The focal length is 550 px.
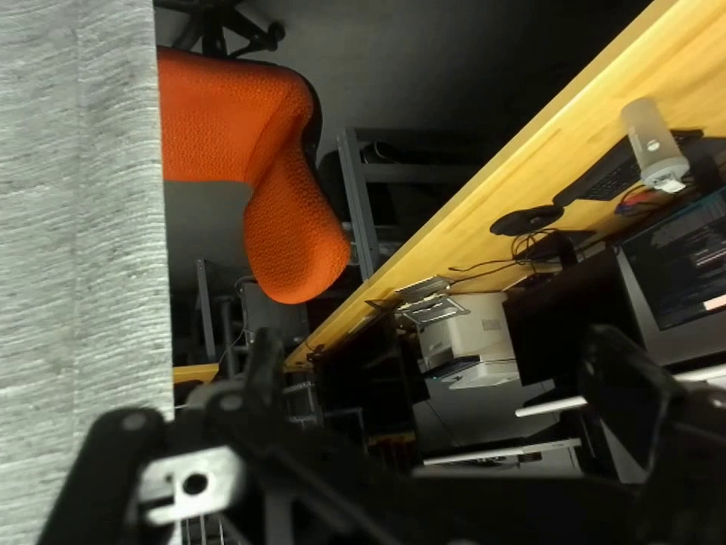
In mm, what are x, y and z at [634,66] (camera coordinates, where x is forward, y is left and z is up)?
(1243, -580, 442)

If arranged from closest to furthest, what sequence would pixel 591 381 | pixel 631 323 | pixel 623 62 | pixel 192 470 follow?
pixel 192 470 < pixel 591 381 < pixel 623 62 < pixel 631 323

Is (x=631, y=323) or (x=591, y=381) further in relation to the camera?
(x=631, y=323)

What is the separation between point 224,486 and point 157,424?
2.1 cm

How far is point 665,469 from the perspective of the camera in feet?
0.303

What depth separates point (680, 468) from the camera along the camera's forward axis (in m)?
0.092

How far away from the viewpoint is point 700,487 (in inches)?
3.47

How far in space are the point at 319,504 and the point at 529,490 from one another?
0.036 meters

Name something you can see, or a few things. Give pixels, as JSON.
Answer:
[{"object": "orange chair", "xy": [298, 247]}]

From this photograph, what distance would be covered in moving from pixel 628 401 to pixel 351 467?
0.272ft

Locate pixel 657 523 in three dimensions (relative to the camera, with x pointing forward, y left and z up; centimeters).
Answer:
(7.7, -3.9, -3.4)

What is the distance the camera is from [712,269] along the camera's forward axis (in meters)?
1.718

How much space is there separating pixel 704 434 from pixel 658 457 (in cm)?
1.3

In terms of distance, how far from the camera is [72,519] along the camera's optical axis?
82 millimetres

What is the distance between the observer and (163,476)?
0.353ft

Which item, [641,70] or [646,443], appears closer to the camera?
[646,443]

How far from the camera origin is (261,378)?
0.130m

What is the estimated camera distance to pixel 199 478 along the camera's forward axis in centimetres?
11.3
